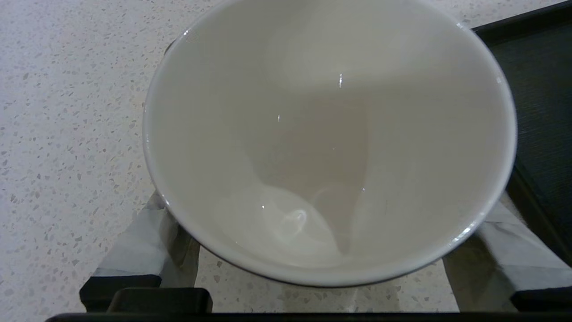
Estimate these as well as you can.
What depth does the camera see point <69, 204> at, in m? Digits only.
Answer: 0.185
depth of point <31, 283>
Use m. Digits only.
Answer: 0.166
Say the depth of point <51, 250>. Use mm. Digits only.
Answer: 173
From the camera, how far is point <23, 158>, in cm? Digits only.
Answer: 20.5
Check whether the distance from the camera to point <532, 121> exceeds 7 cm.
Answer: Yes
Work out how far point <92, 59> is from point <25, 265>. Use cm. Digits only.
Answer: 16.2
